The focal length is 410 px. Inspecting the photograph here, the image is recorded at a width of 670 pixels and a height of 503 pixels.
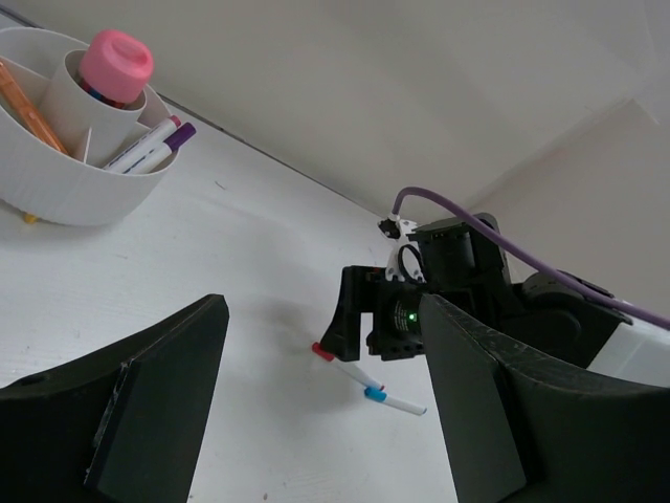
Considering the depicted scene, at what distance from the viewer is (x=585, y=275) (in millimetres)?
801

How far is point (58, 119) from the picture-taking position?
0.317m

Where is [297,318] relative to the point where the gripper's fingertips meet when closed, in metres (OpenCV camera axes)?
(-0.044, 0.059, 0.364)

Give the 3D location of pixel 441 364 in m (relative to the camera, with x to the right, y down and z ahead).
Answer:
(0.031, 0.032, 0.122)

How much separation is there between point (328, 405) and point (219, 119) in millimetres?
456

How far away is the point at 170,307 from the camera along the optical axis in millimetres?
389

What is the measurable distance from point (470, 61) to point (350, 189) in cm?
32.0

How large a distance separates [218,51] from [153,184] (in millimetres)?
286

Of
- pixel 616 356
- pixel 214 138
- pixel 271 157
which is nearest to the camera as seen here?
pixel 616 356

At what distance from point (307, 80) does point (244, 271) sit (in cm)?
32.0

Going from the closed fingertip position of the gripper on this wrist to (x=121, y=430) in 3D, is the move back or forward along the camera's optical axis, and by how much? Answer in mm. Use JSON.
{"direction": "back", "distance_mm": 71}

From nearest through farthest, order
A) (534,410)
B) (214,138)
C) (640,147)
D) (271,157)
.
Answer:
1. (534,410)
2. (214,138)
3. (271,157)
4. (640,147)

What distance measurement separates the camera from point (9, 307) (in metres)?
0.293

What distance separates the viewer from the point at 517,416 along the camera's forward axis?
0.231 feet

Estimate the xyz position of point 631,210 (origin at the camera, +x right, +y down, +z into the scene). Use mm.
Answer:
(556, -90, 767)

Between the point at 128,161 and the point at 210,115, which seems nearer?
the point at 128,161

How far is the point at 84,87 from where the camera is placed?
12.18 inches

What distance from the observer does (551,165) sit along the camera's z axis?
35.16 inches

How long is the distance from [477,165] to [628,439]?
0.887m

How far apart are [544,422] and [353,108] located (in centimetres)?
67.5

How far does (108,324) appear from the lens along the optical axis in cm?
33.8

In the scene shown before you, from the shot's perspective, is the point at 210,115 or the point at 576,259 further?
the point at 576,259

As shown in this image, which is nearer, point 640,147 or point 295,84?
point 295,84

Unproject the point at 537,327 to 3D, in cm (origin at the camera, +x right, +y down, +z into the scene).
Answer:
(15.8, 5.5, 32.2)

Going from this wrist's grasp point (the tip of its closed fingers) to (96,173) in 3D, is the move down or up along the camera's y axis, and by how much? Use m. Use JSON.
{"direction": "up", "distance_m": 0.081}

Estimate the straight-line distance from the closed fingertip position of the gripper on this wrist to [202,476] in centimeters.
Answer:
26.0

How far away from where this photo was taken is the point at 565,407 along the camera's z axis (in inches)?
2.18
